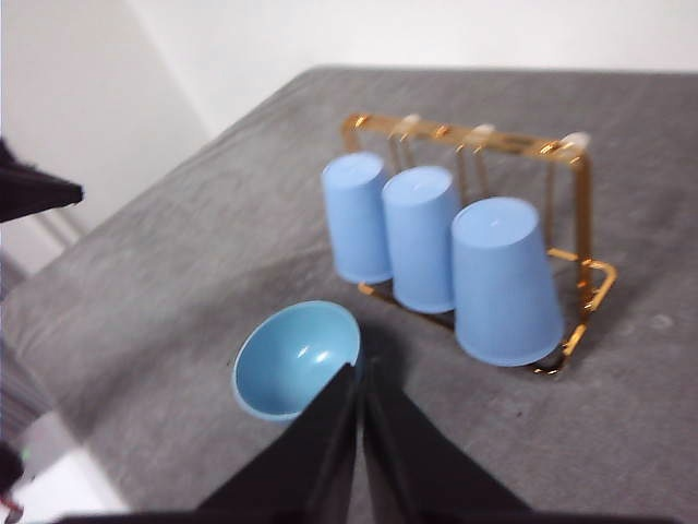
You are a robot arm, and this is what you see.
**Question:** What's the forward offset of the bowl at pixel (298, 358) from the fingertips along the tool axis?
**Answer:** It's 31.2 centimeters.

**Question:** What is the lateral distance, with direction, from the gripper tips to the bowl at pixel (298, 358)?
**Answer:** Close to 5.9 centimeters to the left.

